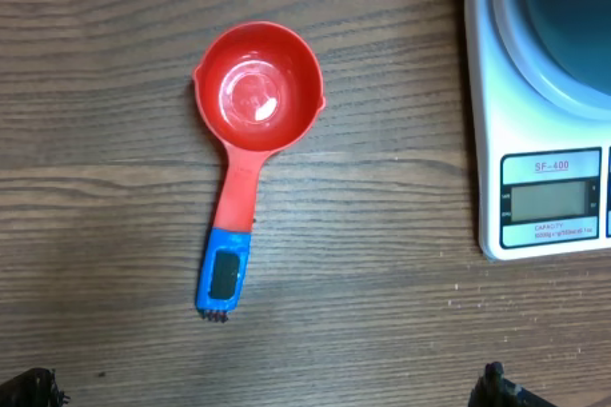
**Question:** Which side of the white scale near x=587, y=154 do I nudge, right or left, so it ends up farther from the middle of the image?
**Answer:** left

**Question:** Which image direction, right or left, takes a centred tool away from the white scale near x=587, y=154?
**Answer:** left

